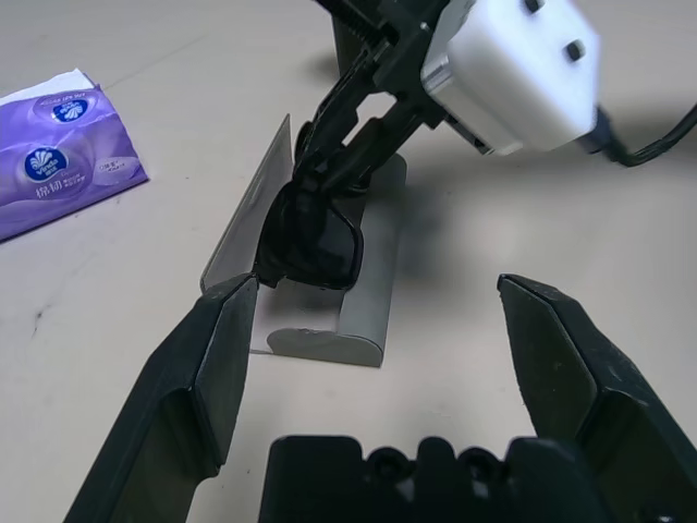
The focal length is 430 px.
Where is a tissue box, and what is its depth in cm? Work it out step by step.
Location: (69, 157)
Edges: (26, 90), (74, 210)
Size in pixels = √((74 − 26)² + (210 − 90)²) = 129 px
Actual size ≈ 9.6 cm
Depth = focal length × actual size ÷ size in pixels = 430 × 9.6 ÷ 129 = 32.0 cm
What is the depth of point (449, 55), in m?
0.11
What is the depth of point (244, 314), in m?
0.11
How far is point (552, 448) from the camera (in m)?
0.07
